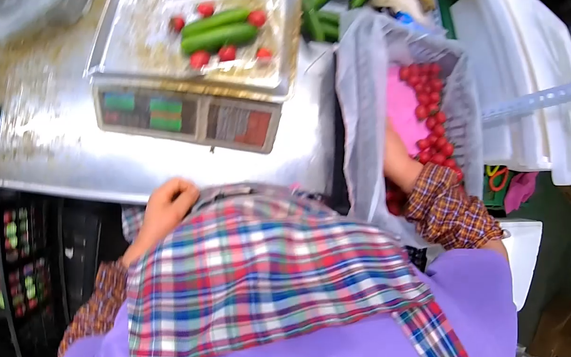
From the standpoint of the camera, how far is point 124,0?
0.370m

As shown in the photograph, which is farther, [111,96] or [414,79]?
[414,79]

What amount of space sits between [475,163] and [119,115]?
25.27 inches

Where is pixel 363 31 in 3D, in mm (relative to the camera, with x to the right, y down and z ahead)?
(132, -232, 410)

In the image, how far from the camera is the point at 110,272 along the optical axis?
329mm

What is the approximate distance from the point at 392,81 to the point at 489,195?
37.6cm

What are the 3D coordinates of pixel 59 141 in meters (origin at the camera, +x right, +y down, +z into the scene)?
(-0.439, -0.074, 0.436)

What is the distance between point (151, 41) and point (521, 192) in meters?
0.893

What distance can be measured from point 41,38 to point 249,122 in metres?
0.514

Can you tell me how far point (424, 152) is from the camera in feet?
1.788

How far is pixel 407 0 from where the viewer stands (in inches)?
20.93

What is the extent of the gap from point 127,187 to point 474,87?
0.689 m

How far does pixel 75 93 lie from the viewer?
443 millimetres

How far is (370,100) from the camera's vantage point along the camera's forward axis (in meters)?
0.415

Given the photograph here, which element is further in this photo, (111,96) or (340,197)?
(340,197)

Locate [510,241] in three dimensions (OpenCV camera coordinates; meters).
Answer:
(0.688, 0.184, 0.659)

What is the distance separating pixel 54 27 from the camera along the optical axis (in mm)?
410

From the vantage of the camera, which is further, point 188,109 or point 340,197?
point 340,197

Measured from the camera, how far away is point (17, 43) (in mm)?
382

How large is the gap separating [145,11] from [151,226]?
35.1cm

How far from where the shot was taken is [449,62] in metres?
0.503
